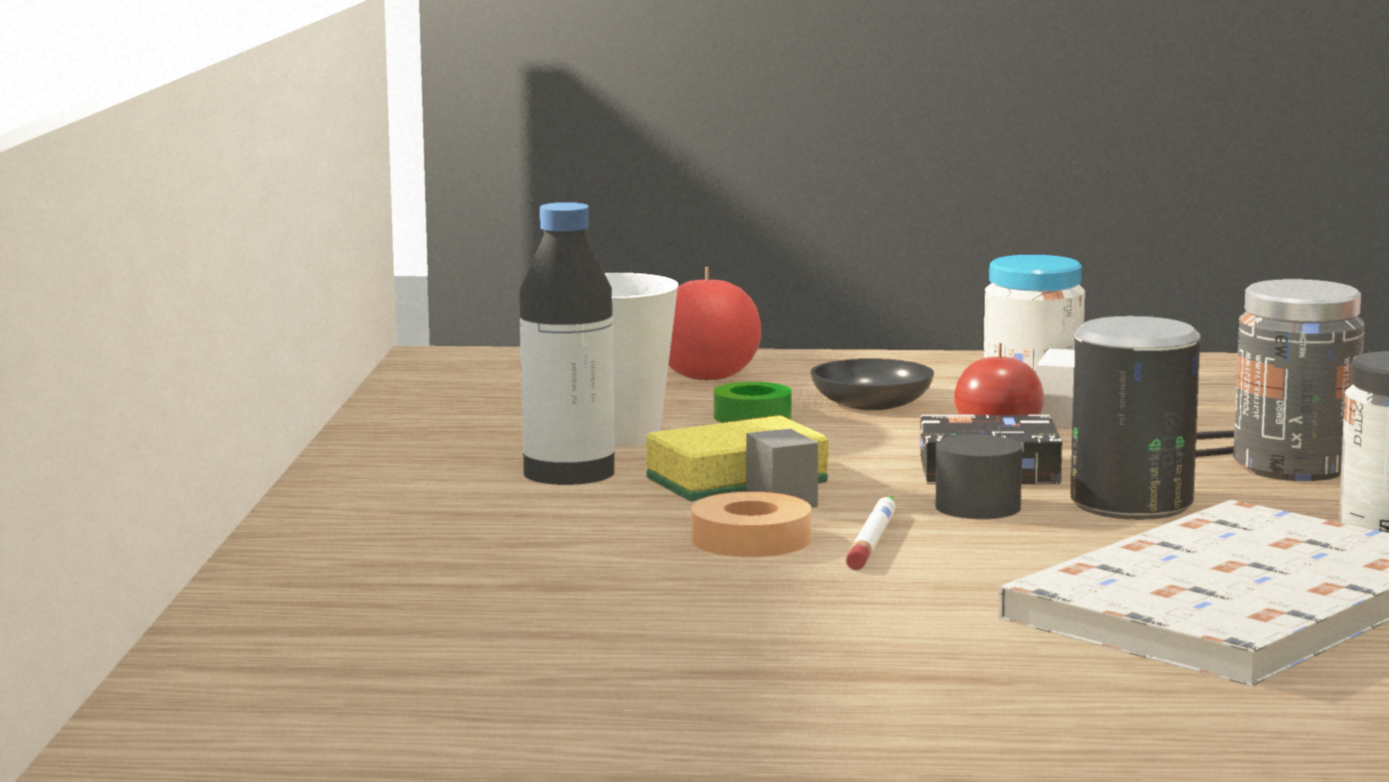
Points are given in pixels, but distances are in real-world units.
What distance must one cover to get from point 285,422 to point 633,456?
0.742 feet

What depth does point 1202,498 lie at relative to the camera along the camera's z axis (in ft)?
5.109

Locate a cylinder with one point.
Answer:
(978,476)

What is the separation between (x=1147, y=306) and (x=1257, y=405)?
63.5 centimetres

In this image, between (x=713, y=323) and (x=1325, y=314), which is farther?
(x=713, y=323)

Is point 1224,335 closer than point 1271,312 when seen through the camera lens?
No

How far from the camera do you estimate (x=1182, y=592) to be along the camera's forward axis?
1.317m

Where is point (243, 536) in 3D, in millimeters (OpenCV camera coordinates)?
(-265, 85, 1492)

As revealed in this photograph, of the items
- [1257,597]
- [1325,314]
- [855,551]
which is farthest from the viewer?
[1325,314]

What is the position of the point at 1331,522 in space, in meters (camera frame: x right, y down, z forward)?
(0.361, 0.074, 1.441)

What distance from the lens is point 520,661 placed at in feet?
4.184

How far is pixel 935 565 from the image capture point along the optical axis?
1428 millimetres

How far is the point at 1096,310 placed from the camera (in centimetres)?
222.4

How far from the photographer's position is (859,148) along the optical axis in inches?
86.86

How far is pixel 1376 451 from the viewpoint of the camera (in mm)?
1434

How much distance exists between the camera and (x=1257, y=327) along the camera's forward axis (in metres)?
1.583

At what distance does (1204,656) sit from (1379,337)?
3.399 ft

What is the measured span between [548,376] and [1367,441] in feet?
1.624
